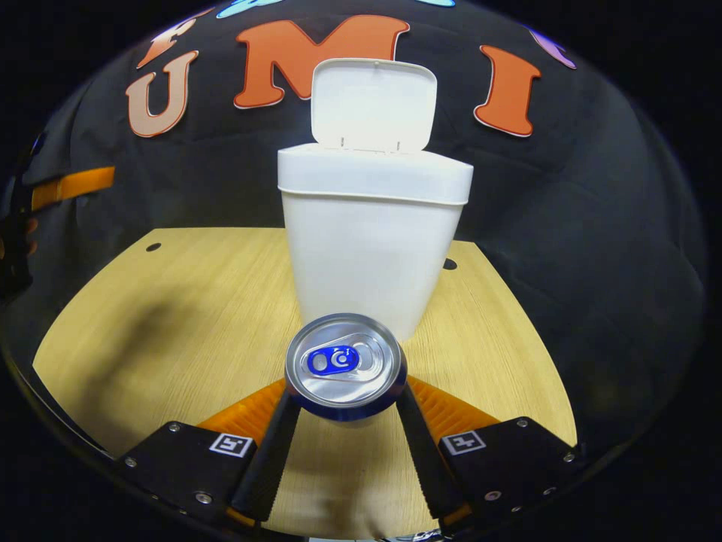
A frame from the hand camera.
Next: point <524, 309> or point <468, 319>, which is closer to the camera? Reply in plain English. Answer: point <468, 319>
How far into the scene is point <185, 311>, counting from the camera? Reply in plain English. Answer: About 33.9 cm from the camera.
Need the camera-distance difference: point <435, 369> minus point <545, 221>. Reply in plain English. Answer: Close to -22.1 cm.
